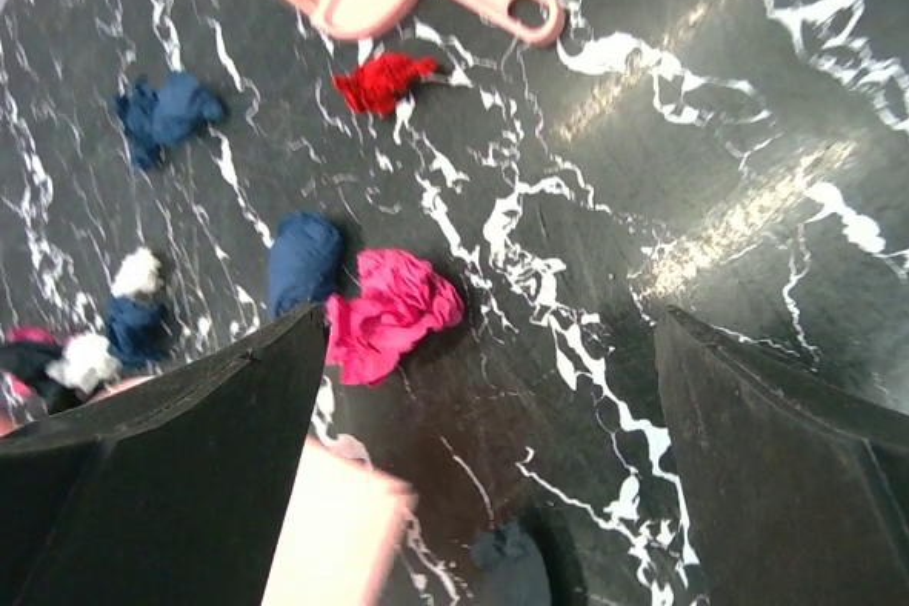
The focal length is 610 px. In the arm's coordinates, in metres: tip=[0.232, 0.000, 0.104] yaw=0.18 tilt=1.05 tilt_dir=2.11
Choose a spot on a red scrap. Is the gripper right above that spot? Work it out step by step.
Red scrap: at (380, 82)
Going straight down, the gripper lands at: (622, 311)
Offset right in the image ≈ -0.109 m
Offset up in the image ≈ 0.105 m
Image right, in the arm's axes = (cos(yaw), sin(yaw)) = (cos(0.18), sin(0.18)) = (0.984, 0.179)
Image up, in the arm's axes = (-sin(yaw), cos(yaw)) = (-0.179, 0.984)
Move = offset right × image right + offset up × image up = -0.109 × (0.984, 0.179) + 0.105 × (-0.179, 0.984) = (-0.126, 0.084) m
Goal = tip + move = (0.232, 0.000) + (-0.126, 0.084) = (0.106, 0.084) m
Distance to move = √((-0.126)² + 0.084²) = 0.151 m
Lined up (within 0.02 m)? 0.151 ≥ 0.02, so no
